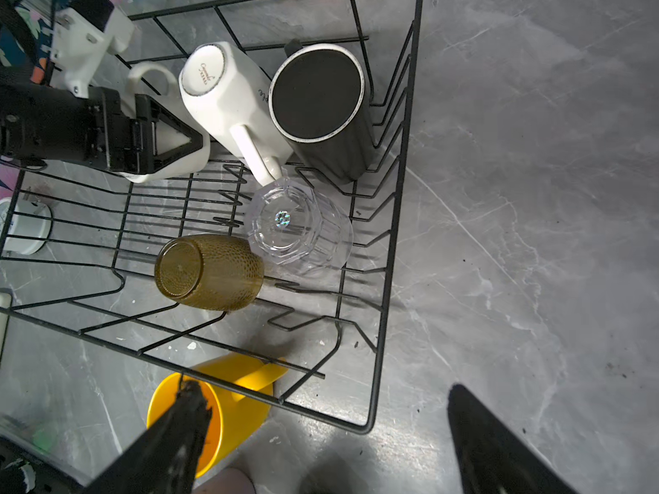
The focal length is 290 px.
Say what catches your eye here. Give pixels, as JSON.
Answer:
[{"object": "olive-amber glass", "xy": [206, 273]}, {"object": "clear glass", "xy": [300, 228]}, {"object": "black wire dish rack", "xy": [392, 254]}]

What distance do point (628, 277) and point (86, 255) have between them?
67.4 centimetres

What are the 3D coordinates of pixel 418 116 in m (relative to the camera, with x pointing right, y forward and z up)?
(0.100, 0.320, 0.138)

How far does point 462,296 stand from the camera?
0.938 ft

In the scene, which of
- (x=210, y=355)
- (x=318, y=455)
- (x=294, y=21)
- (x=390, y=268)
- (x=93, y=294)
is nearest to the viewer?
(x=390, y=268)

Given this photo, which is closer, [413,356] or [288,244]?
[288,244]

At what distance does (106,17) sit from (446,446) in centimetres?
47.8

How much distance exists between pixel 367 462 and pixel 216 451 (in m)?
0.148

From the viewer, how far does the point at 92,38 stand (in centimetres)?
23.9

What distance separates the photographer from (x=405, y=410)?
28.9 cm

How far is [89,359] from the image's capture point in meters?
0.420

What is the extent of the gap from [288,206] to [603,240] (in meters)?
0.278

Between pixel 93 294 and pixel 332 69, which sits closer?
pixel 332 69

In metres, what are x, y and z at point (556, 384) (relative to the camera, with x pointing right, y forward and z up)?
(0.197, 0.257, -0.112)

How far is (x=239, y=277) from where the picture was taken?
26.3 centimetres

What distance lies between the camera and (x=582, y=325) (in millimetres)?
256

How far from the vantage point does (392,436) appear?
29.0 cm

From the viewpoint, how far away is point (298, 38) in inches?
15.02
